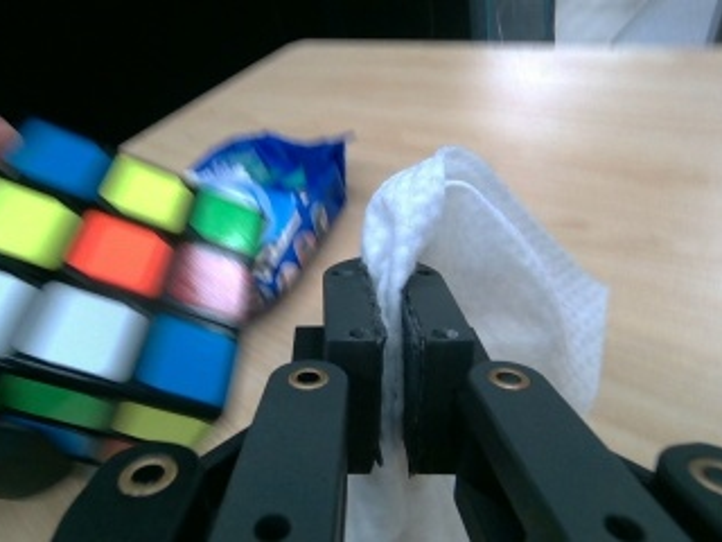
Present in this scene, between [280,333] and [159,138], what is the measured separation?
1.159ft

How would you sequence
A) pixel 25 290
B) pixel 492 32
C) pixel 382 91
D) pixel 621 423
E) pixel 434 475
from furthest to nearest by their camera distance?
pixel 492 32, pixel 382 91, pixel 621 423, pixel 434 475, pixel 25 290

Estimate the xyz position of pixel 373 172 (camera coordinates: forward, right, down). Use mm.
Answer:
(368, 9, -73)

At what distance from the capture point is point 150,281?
80 millimetres

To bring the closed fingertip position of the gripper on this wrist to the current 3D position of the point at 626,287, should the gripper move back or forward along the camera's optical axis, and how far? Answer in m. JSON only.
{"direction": "forward", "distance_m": 0.127}

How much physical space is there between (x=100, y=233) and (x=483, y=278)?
0.313 ft

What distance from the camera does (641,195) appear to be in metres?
0.287

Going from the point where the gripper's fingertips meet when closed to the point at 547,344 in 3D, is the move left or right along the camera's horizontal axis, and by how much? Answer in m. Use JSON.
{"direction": "right", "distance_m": 0.052}

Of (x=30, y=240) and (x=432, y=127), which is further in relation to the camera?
(x=432, y=127)

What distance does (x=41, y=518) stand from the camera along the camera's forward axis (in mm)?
213

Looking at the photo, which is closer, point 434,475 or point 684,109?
point 434,475

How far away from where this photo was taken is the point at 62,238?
0.251 feet

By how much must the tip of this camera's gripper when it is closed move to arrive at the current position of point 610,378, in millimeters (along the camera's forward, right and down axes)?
(94, 99, 38)

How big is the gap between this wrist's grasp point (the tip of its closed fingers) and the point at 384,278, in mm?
7

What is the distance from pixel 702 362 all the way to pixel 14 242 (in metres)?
0.236

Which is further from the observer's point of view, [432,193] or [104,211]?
[432,193]

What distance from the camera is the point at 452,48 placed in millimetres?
519

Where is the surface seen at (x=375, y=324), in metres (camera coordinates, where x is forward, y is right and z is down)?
(0.099, 0.003, 0.011)

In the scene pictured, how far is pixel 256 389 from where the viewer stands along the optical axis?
9.50 inches

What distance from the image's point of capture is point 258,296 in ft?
0.879

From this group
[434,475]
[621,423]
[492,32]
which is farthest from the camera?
[492,32]

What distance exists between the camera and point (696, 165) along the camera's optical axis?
0.970ft

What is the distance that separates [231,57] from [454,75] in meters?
0.856

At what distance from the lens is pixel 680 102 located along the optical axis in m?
0.349

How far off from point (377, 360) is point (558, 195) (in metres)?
0.246

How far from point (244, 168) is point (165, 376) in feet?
1.021

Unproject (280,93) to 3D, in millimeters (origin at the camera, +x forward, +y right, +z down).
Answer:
(536, -89, -195)
